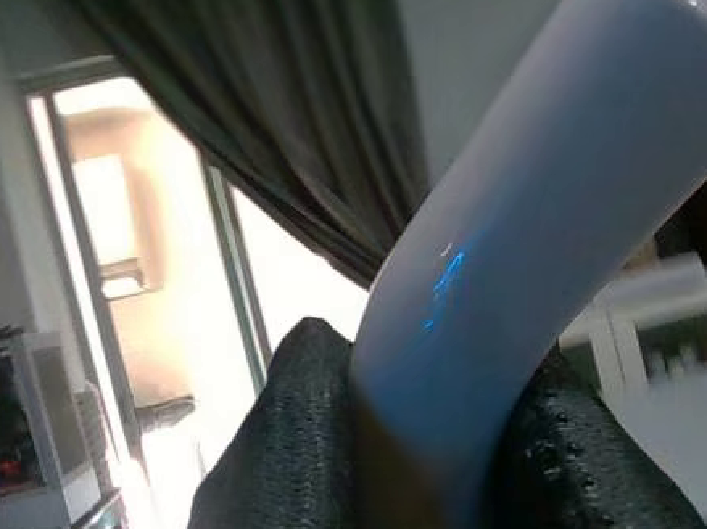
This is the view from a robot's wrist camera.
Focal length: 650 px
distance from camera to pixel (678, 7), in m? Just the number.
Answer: 0.063
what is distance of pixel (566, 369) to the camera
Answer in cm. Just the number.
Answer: 7.6
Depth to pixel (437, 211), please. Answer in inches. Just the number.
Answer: 2.9
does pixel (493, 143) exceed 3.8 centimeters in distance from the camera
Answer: yes
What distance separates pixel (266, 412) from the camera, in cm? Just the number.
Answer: 6.6
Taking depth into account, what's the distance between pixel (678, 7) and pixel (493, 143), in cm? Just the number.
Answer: 2.1
